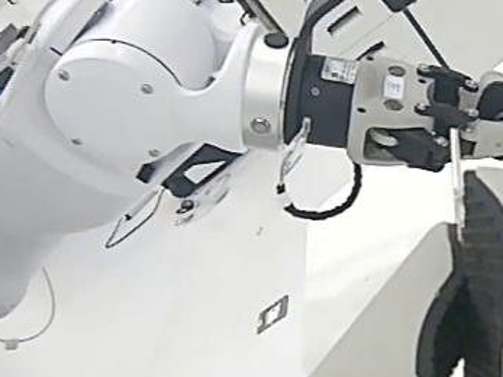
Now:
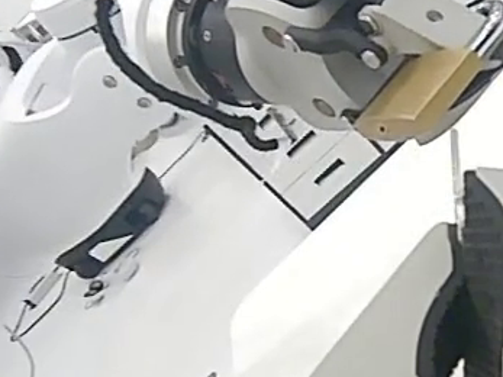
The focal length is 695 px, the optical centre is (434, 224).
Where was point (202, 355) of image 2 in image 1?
[276, 278]
